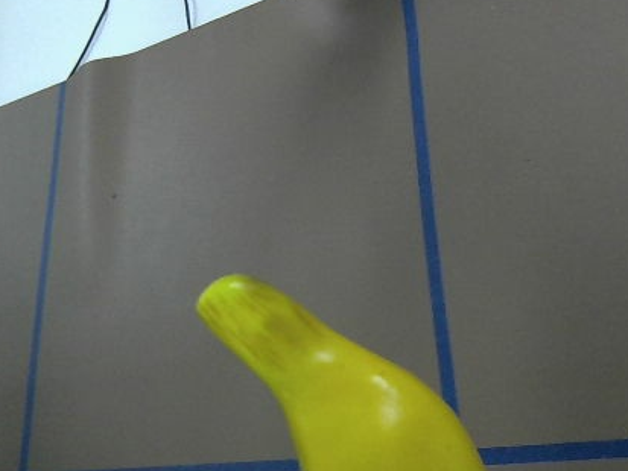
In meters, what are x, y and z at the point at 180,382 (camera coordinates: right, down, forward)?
(-0.113, 0.124, 0.602)

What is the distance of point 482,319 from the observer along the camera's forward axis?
1.541ft

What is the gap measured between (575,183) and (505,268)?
7.4cm

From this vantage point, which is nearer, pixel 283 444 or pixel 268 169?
pixel 283 444

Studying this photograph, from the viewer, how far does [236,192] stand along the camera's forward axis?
61.7 centimetres

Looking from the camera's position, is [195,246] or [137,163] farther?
[137,163]

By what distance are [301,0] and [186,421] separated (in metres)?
0.380

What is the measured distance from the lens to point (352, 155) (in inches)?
21.95

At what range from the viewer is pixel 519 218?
18.67 inches

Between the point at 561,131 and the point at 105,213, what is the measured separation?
0.443 metres

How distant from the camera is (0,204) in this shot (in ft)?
2.630

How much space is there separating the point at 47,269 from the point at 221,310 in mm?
618

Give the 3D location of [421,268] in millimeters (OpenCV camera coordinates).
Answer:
(78, 24, 501)

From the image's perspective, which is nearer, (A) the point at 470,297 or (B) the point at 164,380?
(A) the point at 470,297

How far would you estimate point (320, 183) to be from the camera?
569mm

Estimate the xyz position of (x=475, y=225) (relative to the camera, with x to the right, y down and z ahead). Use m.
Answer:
(0.114, -0.007, 0.489)

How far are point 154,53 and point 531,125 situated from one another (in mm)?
423

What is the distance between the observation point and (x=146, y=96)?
725 mm

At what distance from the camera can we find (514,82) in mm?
499

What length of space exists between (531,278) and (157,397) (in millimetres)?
336

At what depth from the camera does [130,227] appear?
2.235 feet

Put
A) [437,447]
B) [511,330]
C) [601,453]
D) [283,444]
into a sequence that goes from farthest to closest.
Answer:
[283,444] → [511,330] → [601,453] → [437,447]

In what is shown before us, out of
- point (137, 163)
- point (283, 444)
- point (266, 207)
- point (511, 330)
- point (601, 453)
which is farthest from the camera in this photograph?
point (137, 163)
